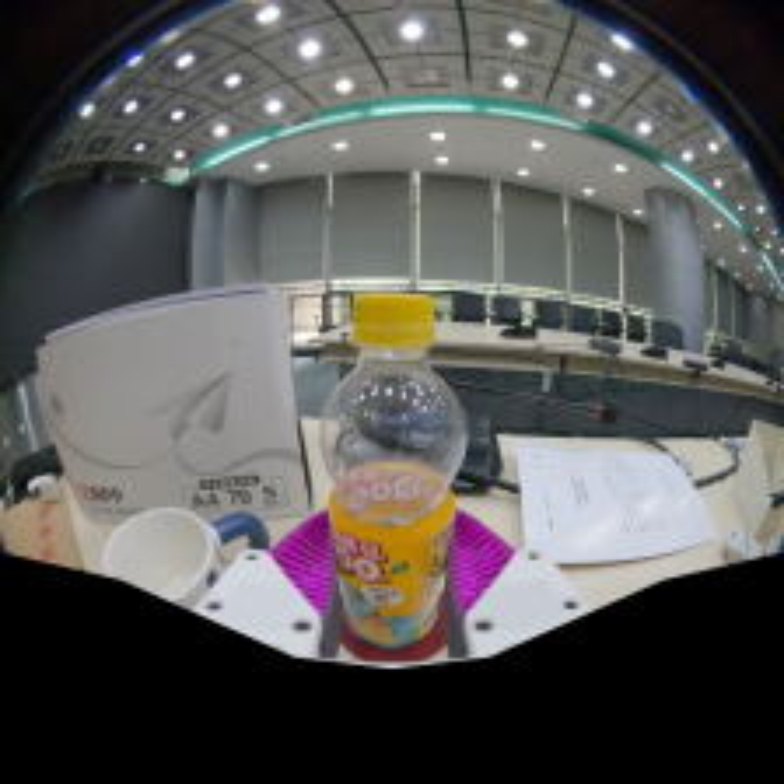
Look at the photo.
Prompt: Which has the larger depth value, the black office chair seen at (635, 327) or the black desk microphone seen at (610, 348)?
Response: The black office chair.

